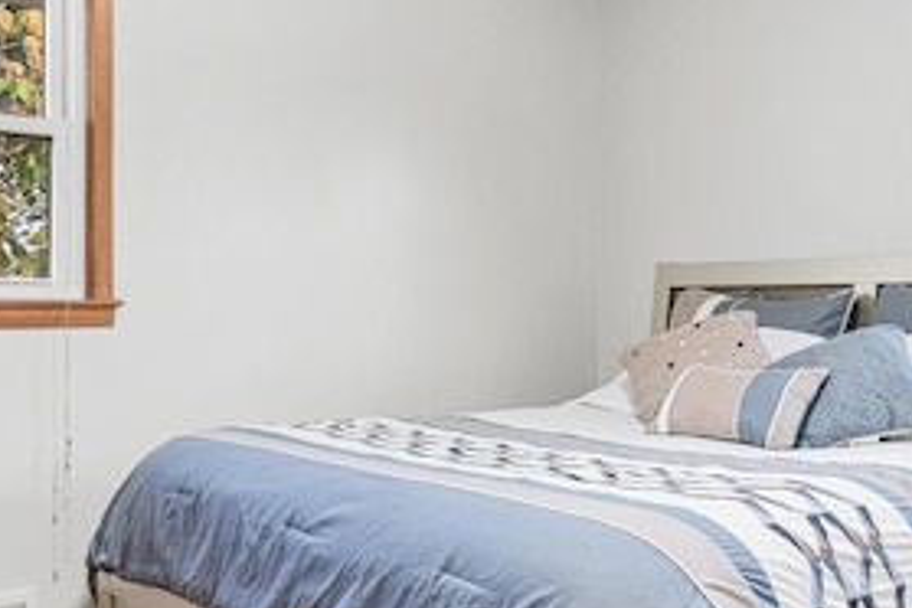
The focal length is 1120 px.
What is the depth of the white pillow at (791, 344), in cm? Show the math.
Opposite edges: (768, 359), (824, 337)
True span ≈ 16.8 cm
Span in pixels = √((824 − 768)² + (359 − 337)²) = 60 px
Depth = focal length × true span ÷ span in pixels = 1120 × 16.8 ÷ 60 = 313.6 cm
